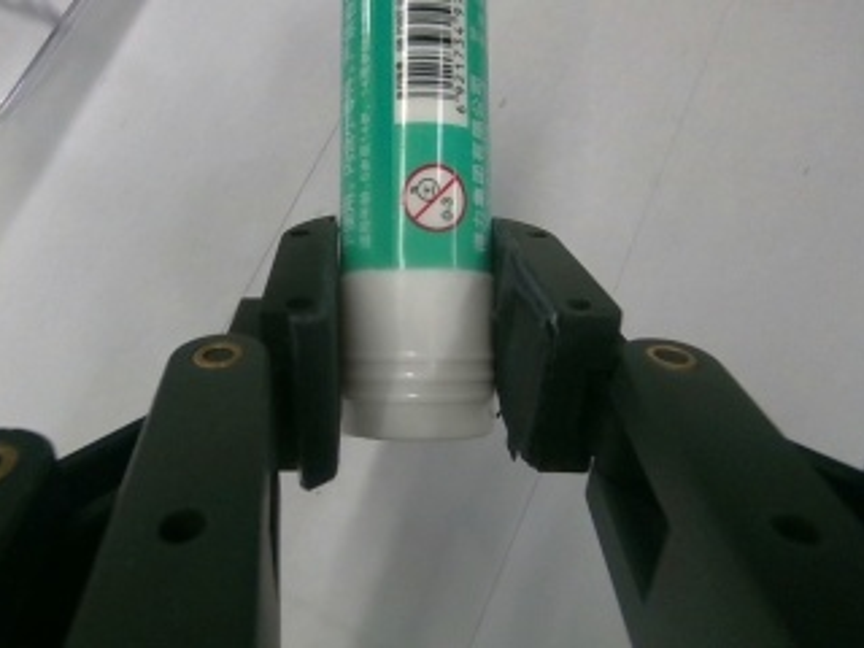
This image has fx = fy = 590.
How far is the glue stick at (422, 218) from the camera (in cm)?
8.5
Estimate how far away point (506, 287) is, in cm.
8.4
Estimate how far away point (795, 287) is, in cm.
15.0
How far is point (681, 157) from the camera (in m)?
0.163
